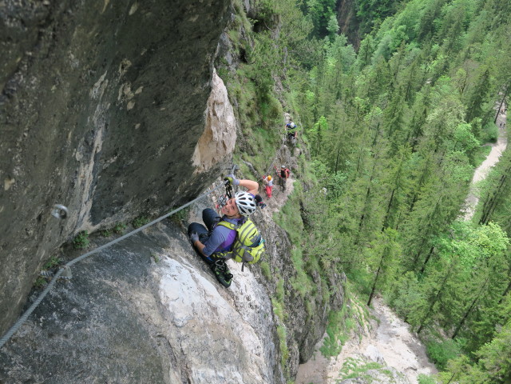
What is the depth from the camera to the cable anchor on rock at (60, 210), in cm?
377.0
